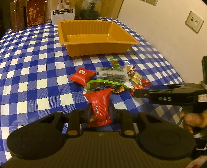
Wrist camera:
(1) Can you estimate how far the red snack packet at <100, 107> is from the empty orange tray at <95, 42>?
A: 17.8 cm B: 178.2 cm C: 82.7 cm D: 38.3 cm
Solution: A
(2) The white box at <63, 14> from the dark jar at <90, 13>, distance?
A: 10.8 cm B: 16.2 cm
Solution: B
(3) Give me the direct distance from the surface at <37, 28> to the surface at <106, 162>.
A: 179.8 cm B: 58.8 cm C: 102.8 cm D: 33.6 cm
Solution: B
(4) Along the viewing direction, how far away is the white box at <63, 14>?
A: 40.1 cm B: 14.7 cm C: 24.3 cm
Solution: A
(5) Tell me if the empty orange tray at <95, 42> is beyond 60 cm from the camera.
A: Yes B: No
Solution: B
